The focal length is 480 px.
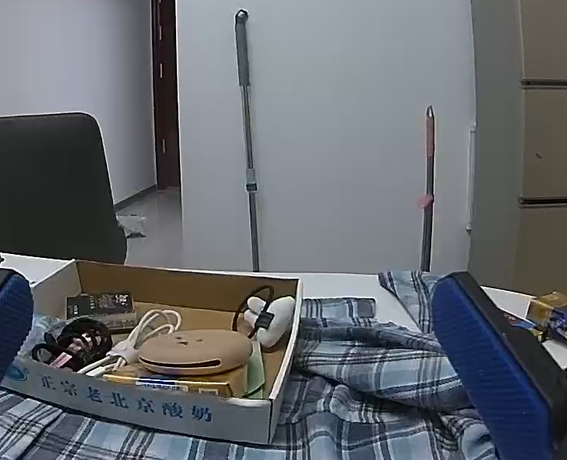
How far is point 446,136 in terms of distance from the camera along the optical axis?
141.5 cm

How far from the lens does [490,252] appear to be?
122.8cm

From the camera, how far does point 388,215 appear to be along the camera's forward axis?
151.1 centimetres

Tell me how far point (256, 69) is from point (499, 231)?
0.882 meters

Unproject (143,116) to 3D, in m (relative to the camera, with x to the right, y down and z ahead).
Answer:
(-1.259, -1.004, 4.060)

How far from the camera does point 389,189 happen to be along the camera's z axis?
1.487 metres

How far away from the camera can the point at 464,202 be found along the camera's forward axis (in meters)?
1.465

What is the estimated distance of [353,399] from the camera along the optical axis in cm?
33.8

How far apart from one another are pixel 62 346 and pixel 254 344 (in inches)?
6.37

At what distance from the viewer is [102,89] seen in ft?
10.890

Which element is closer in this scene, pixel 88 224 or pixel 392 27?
pixel 88 224

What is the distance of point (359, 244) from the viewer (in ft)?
5.083

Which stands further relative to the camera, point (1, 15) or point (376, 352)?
point (1, 15)

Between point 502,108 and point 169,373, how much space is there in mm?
1053

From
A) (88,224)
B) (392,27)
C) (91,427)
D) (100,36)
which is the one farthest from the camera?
(100,36)

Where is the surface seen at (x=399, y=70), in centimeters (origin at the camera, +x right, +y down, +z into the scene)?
(36.5, -47.5, 138.0)

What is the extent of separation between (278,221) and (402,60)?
0.650 meters

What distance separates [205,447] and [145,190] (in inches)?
162.95

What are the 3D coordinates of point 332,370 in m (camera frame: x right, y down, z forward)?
(0.038, 0.108, 0.352)

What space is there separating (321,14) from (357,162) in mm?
477

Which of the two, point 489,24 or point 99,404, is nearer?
point 99,404

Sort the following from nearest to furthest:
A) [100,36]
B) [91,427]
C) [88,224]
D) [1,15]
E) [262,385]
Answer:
[91,427] → [262,385] → [88,224] → [1,15] → [100,36]

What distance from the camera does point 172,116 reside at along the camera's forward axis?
13.860 feet
